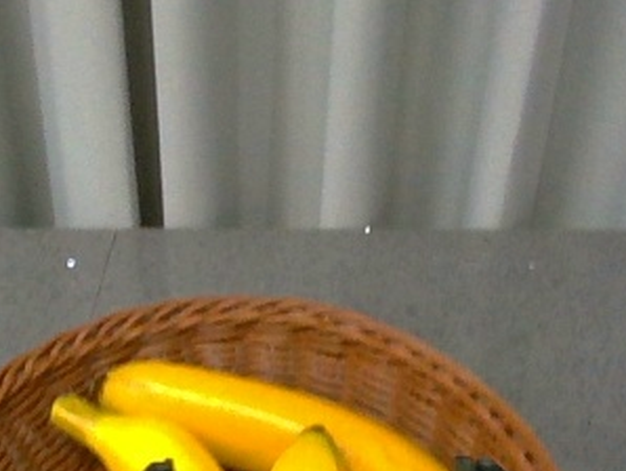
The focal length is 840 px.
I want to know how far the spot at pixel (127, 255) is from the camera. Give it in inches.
The camera is 22.9 in from the spot at pixel (127, 255).

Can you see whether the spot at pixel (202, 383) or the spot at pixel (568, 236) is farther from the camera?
I think the spot at pixel (568, 236).

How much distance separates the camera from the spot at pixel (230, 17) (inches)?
I'd estimate 22.5 in.

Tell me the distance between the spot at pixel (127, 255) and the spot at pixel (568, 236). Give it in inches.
Best guess: 12.8 in.

